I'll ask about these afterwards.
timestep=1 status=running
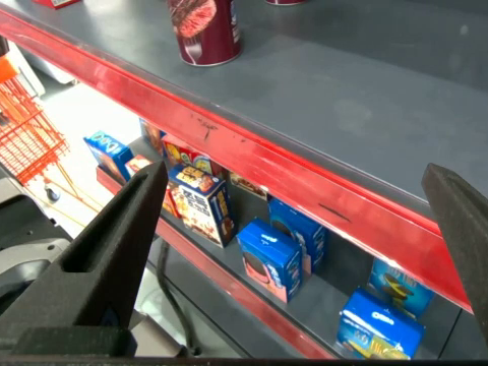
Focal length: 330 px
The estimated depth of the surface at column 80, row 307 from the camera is 0.070 m.
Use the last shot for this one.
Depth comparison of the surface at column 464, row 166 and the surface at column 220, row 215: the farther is the surface at column 220, row 215.
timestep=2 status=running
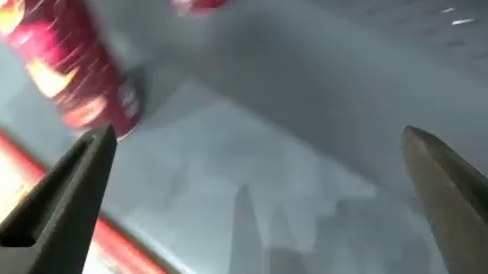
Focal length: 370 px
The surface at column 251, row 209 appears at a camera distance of 0.297 m.
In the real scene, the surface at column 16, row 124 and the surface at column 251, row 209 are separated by 0.236 m, point to point.
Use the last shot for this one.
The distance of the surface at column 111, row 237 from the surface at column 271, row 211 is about 0.130 m.
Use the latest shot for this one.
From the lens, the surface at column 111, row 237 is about 0.289 m away.
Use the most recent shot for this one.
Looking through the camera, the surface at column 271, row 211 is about 0.296 m away.
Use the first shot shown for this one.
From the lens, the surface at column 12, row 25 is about 0.562 m away.
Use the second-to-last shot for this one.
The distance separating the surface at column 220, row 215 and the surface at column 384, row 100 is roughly 0.441 m.
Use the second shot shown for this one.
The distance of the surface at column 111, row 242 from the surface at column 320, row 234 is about 0.166 m.
